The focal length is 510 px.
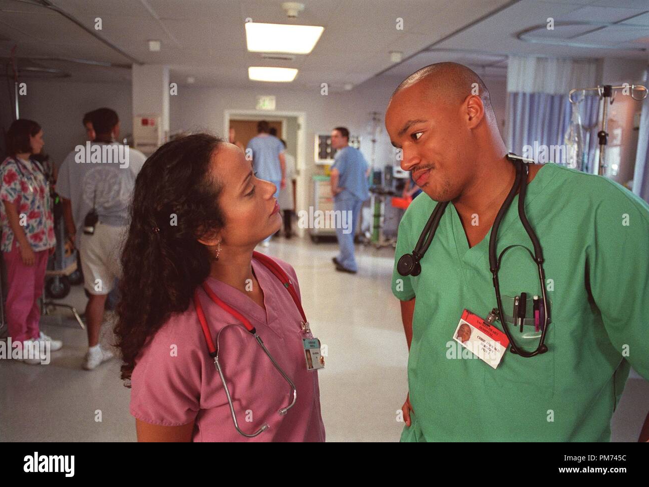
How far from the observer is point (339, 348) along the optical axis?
3.63m

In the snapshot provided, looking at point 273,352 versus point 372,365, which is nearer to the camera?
point 273,352

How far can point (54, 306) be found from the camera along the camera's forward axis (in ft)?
14.7

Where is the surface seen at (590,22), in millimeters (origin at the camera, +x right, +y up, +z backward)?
(2287, 1897, -4373)

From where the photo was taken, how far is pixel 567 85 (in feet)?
20.1

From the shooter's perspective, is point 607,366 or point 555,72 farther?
point 555,72

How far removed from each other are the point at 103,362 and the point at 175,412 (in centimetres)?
275

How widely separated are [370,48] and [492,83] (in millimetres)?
4161

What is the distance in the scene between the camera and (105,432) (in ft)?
8.25

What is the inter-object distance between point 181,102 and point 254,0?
5.39 metres

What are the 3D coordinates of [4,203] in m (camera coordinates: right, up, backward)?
(-2.01, 0.25, -3.21)

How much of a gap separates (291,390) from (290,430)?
3.8 inches

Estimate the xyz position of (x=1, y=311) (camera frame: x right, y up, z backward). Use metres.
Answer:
(-2.33, -0.49, -3.67)

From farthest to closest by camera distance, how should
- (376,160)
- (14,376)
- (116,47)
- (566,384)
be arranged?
(376,160) > (116,47) > (14,376) > (566,384)

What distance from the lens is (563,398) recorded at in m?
1.01

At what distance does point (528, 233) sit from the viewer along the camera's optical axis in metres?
1.03

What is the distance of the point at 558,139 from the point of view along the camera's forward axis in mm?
6216

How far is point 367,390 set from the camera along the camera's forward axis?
299 cm

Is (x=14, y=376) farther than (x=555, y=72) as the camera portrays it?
No

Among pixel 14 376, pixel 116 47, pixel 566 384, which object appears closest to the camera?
pixel 566 384

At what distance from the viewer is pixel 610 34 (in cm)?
484

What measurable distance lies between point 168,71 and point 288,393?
21.6 ft
